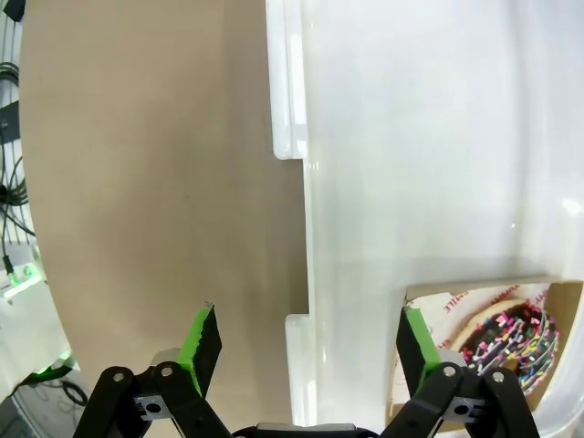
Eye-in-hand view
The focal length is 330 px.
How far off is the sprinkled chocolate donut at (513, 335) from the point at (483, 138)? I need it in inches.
The distance is about 5.1 inches.
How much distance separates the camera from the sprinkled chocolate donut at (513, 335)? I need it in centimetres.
Looks like 17.5 centimetres.
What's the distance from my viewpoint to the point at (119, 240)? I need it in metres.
Roughly 0.234 metres.
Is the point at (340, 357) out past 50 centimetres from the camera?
no
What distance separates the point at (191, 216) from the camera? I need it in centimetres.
Roughly 22.1 centimetres.
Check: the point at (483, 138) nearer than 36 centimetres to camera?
yes
